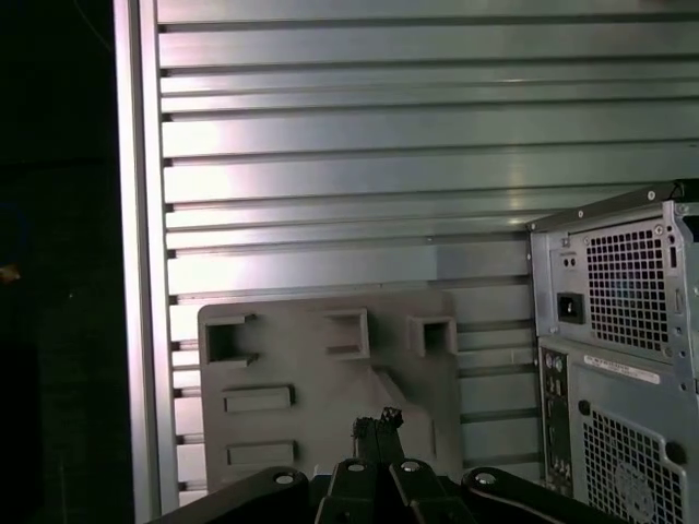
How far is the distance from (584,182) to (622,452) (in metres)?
0.234

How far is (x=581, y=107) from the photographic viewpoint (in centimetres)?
39.5

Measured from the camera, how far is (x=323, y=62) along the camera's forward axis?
385 millimetres

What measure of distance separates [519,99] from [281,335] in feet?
0.987

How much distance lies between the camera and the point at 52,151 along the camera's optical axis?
1.189 metres

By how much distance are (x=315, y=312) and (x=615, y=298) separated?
224 mm

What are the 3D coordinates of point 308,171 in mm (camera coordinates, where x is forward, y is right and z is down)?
(380, -35, -84)

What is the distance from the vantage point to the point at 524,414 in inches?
15.18

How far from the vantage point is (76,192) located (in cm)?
118.5

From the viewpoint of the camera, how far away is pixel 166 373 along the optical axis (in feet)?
1.205

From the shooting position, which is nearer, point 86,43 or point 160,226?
point 160,226

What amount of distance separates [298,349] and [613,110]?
0.361 m

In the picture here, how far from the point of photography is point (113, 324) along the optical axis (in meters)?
1.174

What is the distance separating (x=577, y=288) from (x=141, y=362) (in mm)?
362

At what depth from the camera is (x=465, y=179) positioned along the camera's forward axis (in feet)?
1.270

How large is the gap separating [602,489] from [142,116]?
0.465m

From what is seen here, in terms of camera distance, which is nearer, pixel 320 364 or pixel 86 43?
pixel 320 364

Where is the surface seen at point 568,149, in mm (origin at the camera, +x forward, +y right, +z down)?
(393, 202, -109)

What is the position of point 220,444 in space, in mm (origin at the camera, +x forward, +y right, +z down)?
(361, -107, 148)

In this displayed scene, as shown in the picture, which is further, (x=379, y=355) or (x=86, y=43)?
(x=86, y=43)

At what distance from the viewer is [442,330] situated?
0.355 metres
